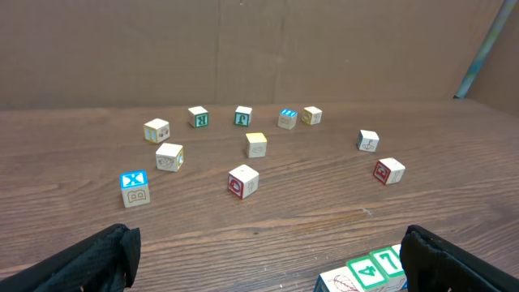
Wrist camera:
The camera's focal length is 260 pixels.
Right now, the small cube at pixel <244, 177> is 25.6 cm from the gripper tips.
